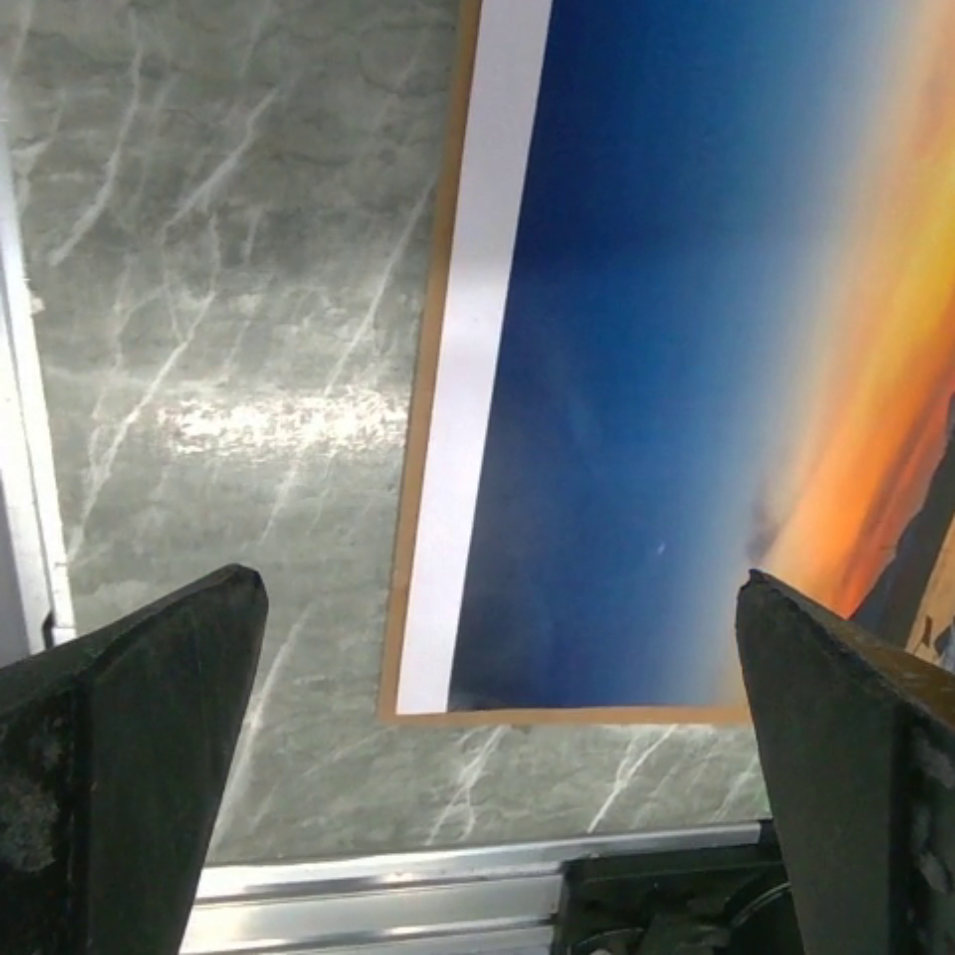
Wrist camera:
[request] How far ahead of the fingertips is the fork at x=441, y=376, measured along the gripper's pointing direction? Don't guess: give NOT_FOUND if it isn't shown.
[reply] NOT_FOUND
